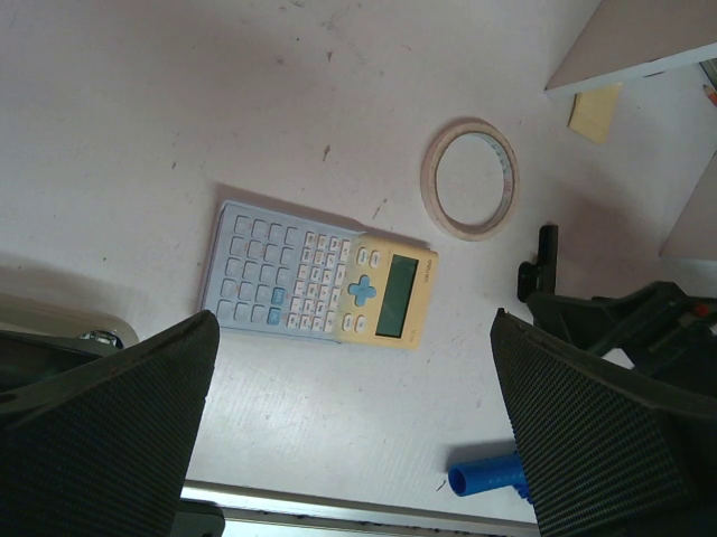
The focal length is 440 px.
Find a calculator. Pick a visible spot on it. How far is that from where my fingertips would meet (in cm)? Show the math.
Where the fingertips would meet: at (353, 321), depth ≈ 14.9 cm
Calculator: at (287, 274), depth ≈ 27.9 cm
Forward = object depth − fingertip depth = 27.9 − 14.9 = 13.0 cm
Right of the fingertips ≈ -4.3 cm
Down from the fingertips ≈ -1.4 cm
Straight-line distance = √(forward² + right² + down²) = √(13.0² + (-4.3)² + (-1.4)²) = 13.8 cm
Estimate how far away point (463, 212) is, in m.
0.354
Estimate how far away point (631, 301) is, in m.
0.283
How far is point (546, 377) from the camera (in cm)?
10.7
